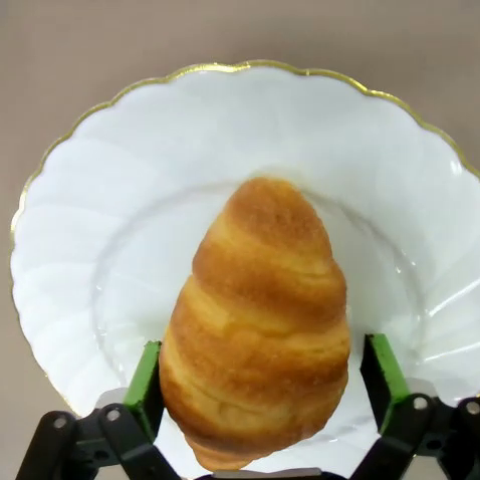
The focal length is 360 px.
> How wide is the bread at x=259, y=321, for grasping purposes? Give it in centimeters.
5.9 cm
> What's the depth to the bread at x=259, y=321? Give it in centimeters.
10.3 cm
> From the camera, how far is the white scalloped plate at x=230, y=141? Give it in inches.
4.2 in
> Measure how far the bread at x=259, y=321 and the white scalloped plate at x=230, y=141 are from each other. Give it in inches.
2.2 in
